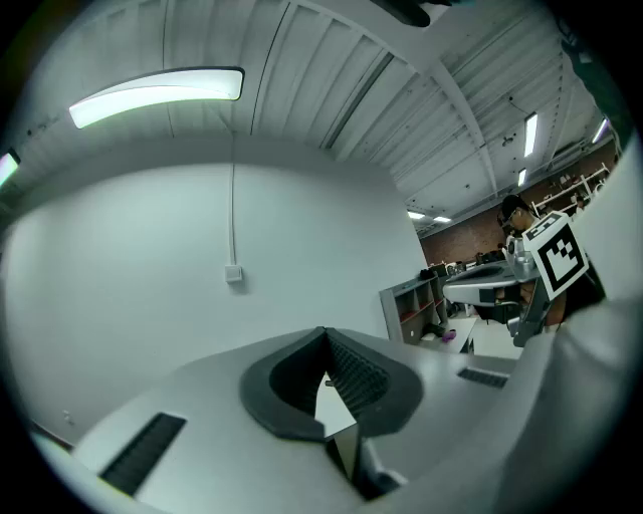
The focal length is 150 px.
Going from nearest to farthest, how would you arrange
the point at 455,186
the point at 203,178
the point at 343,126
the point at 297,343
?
the point at 297,343 < the point at 203,178 < the point at 343,126 < the point at 455,186

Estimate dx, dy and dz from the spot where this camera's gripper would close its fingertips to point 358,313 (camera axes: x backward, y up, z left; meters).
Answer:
(-0.903, -0.359, -0.252)

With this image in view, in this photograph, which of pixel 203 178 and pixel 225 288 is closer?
pixel 225 288

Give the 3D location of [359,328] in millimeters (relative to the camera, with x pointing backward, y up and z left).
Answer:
(-980, -514, -265)

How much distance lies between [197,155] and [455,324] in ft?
9.103

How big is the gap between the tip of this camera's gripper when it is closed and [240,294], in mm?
782

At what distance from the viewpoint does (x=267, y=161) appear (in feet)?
3.488

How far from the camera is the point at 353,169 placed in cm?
151.8

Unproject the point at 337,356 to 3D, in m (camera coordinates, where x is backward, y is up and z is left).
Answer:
(-0.091, -0.069, -0.011)

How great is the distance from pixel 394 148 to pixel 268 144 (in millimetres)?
1490

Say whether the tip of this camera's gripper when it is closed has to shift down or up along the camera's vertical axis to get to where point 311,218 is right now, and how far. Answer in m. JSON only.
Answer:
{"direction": "up", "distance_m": 0.326}

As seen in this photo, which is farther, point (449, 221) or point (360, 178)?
point (449, 221)

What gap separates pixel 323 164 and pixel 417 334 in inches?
73.44

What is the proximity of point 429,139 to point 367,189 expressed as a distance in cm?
119.2

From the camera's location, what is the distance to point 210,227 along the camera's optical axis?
29.82 inches

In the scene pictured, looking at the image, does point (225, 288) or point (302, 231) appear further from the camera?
point (302, 231)

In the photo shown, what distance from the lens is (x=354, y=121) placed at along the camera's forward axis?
1.097 metres

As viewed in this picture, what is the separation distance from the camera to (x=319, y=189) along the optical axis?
1.201 metres

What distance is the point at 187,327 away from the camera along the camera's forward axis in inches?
22.35

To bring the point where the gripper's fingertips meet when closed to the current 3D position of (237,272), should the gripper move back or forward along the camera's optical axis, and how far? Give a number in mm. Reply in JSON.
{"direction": "forward", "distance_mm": 615}

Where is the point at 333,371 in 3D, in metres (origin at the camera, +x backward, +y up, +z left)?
(-0.093, -0.084, -0.008)

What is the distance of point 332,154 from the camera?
1.445m

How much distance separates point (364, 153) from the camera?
5.203ft

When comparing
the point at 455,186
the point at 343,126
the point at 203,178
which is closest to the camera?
the point at 203,178

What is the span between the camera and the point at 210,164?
84.8 centimetres

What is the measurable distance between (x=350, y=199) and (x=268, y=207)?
0.743 m

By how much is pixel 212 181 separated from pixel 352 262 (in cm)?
114.9
